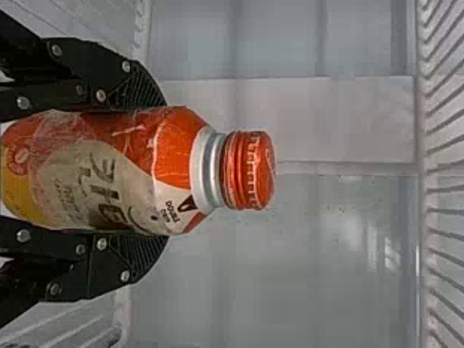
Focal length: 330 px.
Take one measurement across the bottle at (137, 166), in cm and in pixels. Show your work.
Real span ≈ 5.2 cm
Edges: (137, 111), (137, 232)
Span in the image = 232 - 111 = 121 px
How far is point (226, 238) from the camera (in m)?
0.330
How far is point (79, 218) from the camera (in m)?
0.147
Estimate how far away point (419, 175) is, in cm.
29.3
